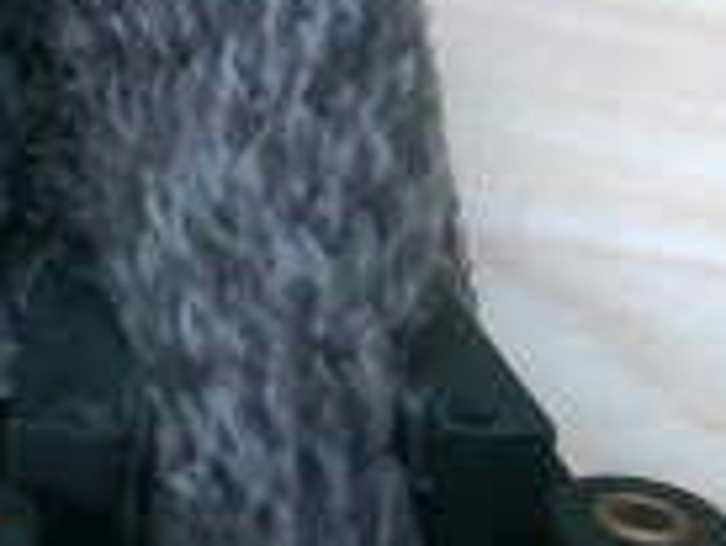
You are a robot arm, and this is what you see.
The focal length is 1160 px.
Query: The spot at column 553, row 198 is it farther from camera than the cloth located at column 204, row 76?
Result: Yes.
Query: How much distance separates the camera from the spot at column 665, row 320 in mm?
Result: Its depth is about 159 millimeters.
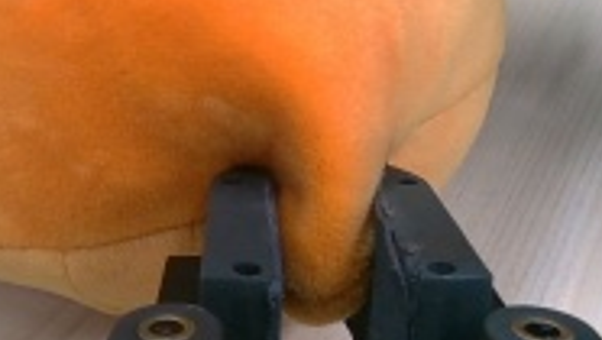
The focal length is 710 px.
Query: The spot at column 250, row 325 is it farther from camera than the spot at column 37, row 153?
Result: No.
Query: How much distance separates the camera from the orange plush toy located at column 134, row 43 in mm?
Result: Its depth is about 90 millimeters.
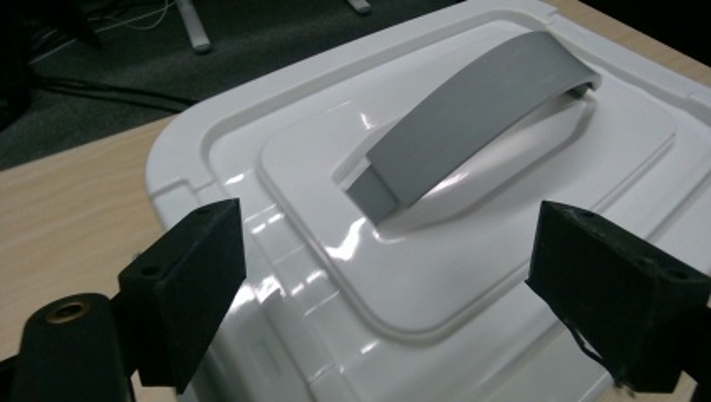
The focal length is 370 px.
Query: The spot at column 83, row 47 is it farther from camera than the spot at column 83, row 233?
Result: Yes.
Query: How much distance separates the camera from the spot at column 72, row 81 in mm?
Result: Its depth is about 1404 millimeters.
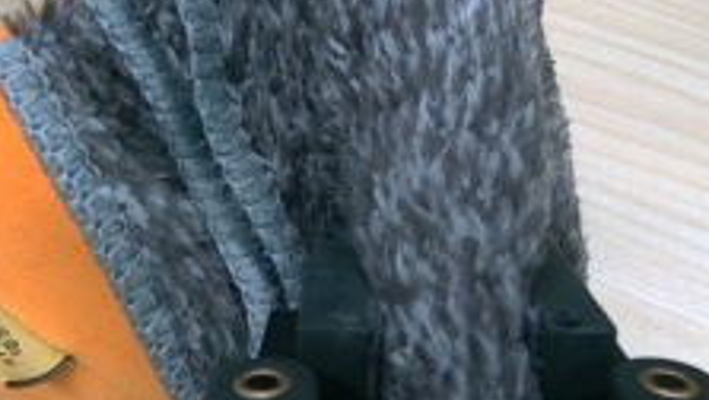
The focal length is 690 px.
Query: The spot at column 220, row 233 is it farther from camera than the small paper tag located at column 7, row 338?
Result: No.
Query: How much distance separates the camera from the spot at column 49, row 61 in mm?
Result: Its depth is about 99 millimeters.
